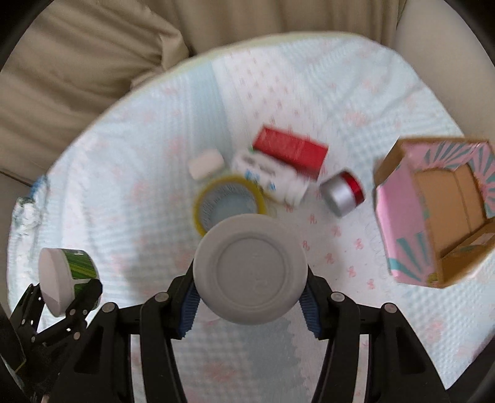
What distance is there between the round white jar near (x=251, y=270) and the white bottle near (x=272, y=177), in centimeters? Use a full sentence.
The round white jar near (x=251, y=270) and the white bottle near (x=272, y=177) are 18.2 cm apart.

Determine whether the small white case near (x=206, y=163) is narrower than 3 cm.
nope

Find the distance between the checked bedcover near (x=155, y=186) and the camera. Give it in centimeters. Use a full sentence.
The camera sees the checked bedcover near (x=155, y=186) at a depth of 32.0 cm.

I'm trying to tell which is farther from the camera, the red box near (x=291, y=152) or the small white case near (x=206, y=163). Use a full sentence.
For the red box near (x=291, y=152) versus the small white case near (x=206, y=163), the deeper object is the small white case.

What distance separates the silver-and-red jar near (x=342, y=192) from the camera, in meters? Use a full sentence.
The distance from the camera to the silver-and-red jar near (x=342, y=192) is 0.216 m.

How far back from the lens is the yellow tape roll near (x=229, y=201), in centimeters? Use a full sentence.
In this image, the depth of the yellow tape roll near (x=229, y=201) is roughly 28.6 cm.

